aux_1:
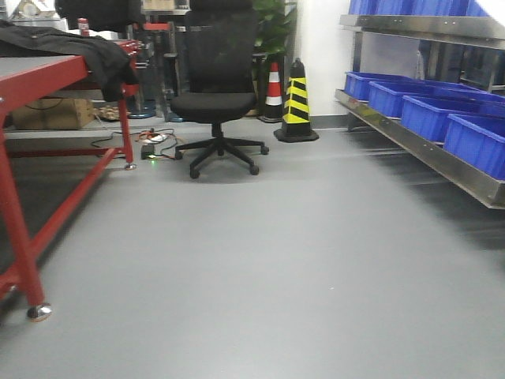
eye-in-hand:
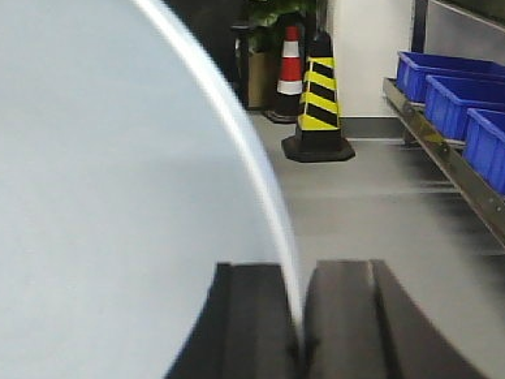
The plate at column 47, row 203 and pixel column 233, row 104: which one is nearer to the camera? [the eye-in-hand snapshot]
pixel column 233, row 104
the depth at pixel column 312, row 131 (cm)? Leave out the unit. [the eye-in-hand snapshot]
314.4
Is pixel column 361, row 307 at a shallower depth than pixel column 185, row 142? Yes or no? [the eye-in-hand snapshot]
Yes.
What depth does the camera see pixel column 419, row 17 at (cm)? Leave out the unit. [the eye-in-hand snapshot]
308.4
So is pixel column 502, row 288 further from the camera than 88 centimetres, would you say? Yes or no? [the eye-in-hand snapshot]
Yes.
